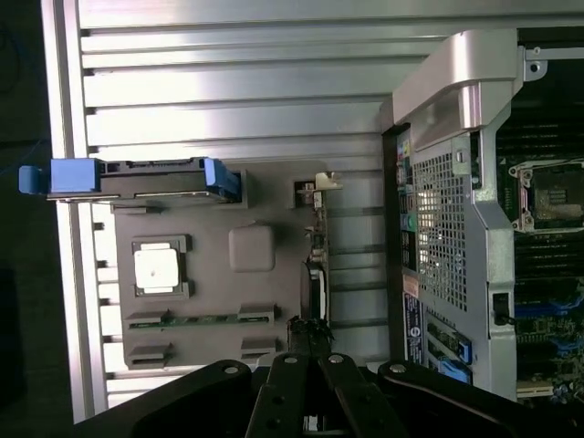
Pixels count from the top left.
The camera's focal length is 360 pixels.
The spot at (x=380, y=263) and the gpu at (x=318, y=265) sit about 104 millimetres from each other.
The estimated depth of the spot at (x=234, y=240) from the camera is 233 millimetres.
The distance between the camera and the spot at (x=510, y=198) comes out to 365 millimetres.
The distance separating the spot at (x=63, y=382) and the spot at (x=154, y=36) is roughly 1311 millimetres.
Straight-line distance, the spot at (x=241, y=240) to the spot at (x=234, y=240): 4 millimetres.
Of the gpu at (x=318, y=265) and the spot at (x=220, y=265), the one with the larger depth is the spot at (x=220, y=265).
Of the spot at (x=380, y=263) and the spot at (x=241, y=240), the shallower in depth is the spot at (x=241, y=240).
